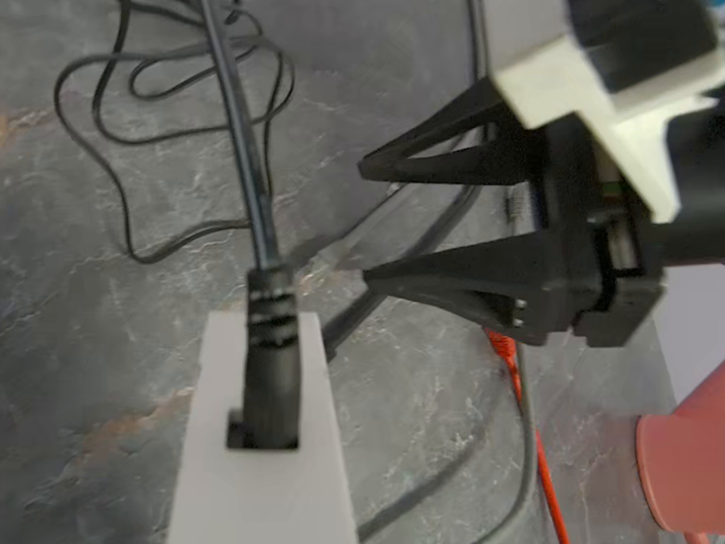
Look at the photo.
Operator: Guess how far point <558, 169> is from the lens. (Unit: m) Leave out the unit.
Robot: 0.217
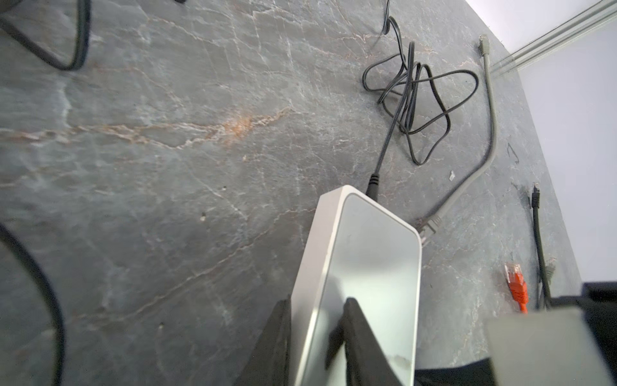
Operator: Guess how far point <190, 82> is from the lens. (Unit: m) Leave out the unit.
Robot: 0.106
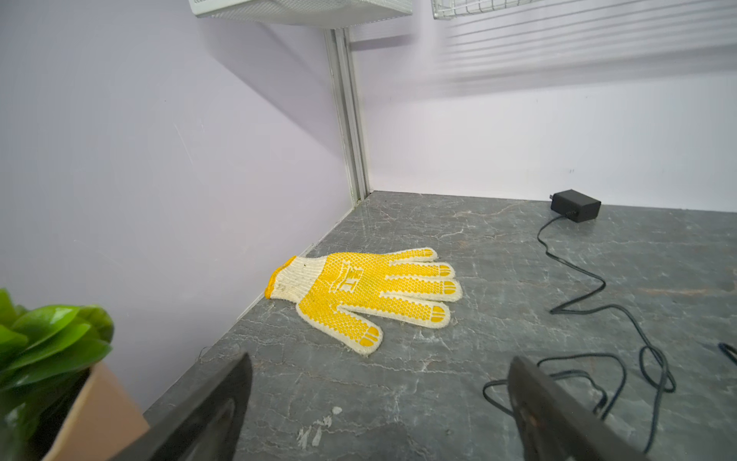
Operator: Guess how far point <185, 240> is from the lens. (Unit: m) Leave out the unit.
Robot: 0.302
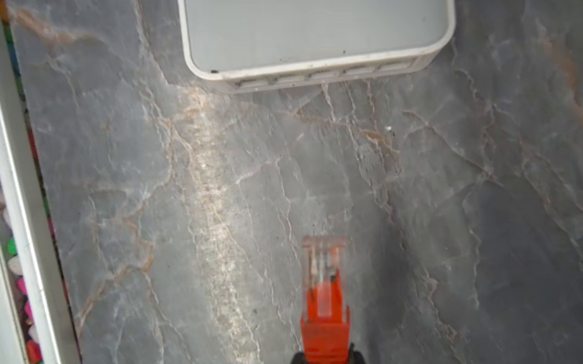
Operator: Guess how far point <164, 13> is from the lens. (Unit: m) Leave out the unit.
Robot: 0.150
